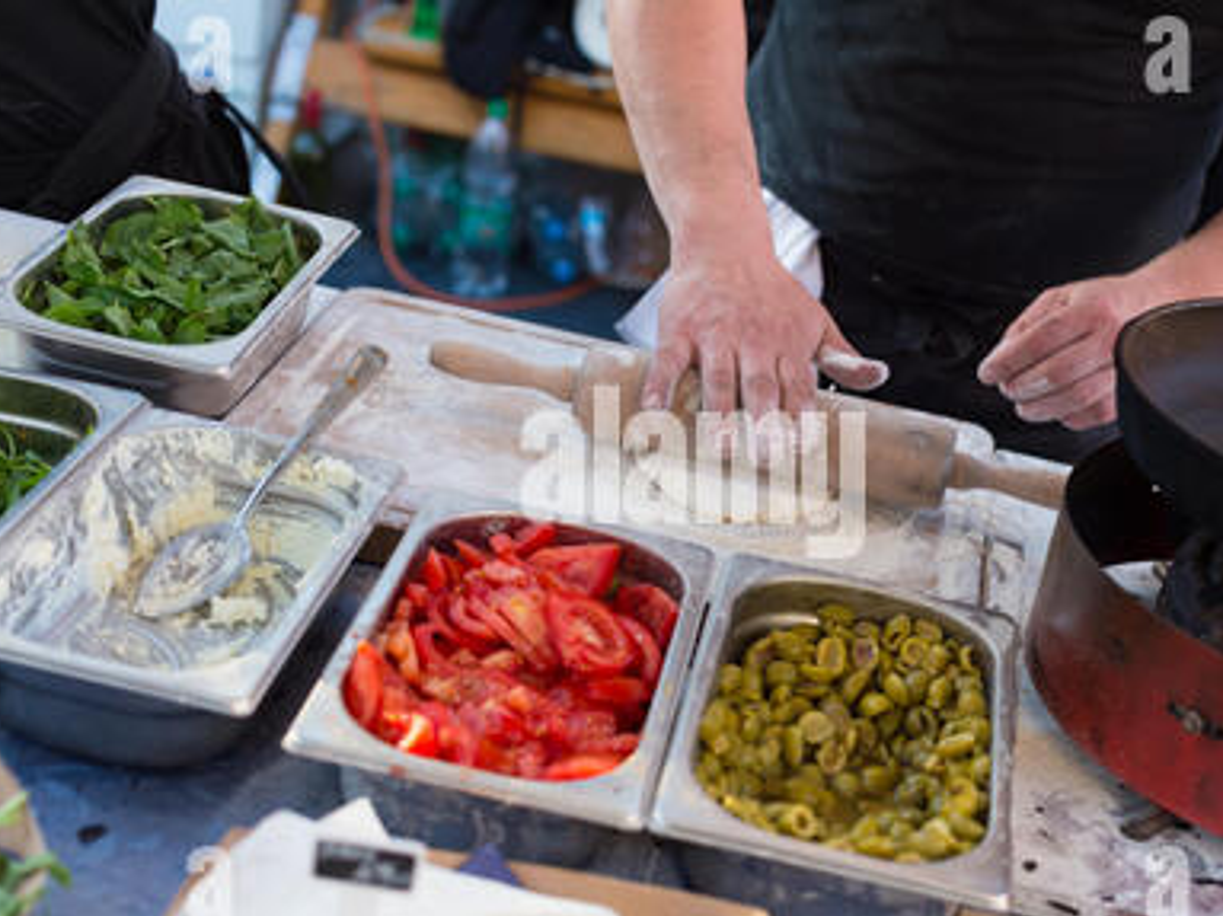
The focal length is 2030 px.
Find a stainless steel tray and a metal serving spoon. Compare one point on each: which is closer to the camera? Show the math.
Stainless steel tray: at (509, 789), depth ~ 90.6 cm
Metal serving spoon: at (228, 540), depth ~ 104.3 cm
Depths: 90.6 < 104.3
Closer: stainless steel tray
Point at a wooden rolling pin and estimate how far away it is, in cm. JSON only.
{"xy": [889, 432], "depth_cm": 117.1}
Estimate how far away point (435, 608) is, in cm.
100.8
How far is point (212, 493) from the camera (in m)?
1.076
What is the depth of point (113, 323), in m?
1.150
